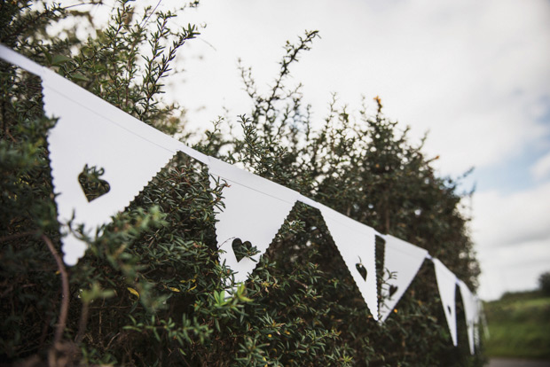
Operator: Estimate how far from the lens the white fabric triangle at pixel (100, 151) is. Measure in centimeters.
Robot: 40.3 centimetres
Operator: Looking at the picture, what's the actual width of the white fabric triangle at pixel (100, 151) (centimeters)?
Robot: 16.6 centimetres
